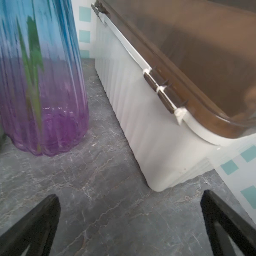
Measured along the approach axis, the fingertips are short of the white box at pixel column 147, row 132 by 9.0 centimetres.
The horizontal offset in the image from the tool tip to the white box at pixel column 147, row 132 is 2.3 centimetres right.
